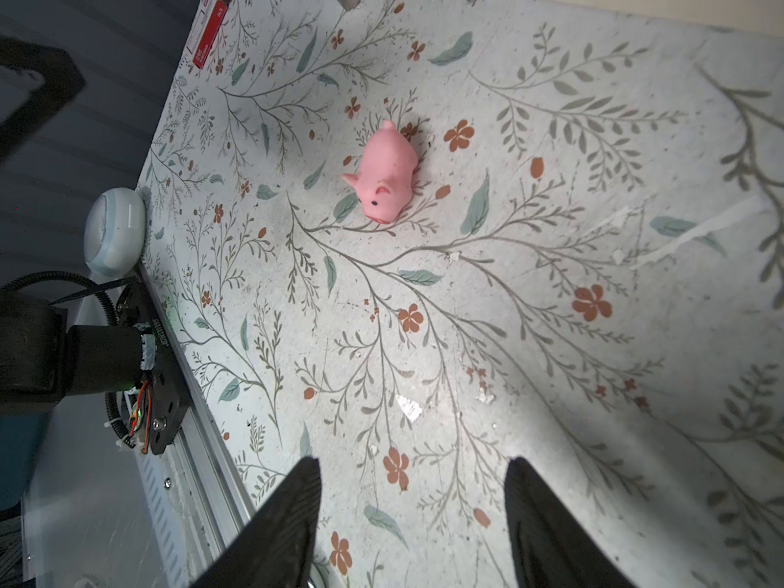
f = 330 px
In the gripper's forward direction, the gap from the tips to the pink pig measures 4.8 inches.
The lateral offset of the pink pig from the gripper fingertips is 0.4 inches left.
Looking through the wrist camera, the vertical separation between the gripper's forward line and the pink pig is 2.6 inches up.
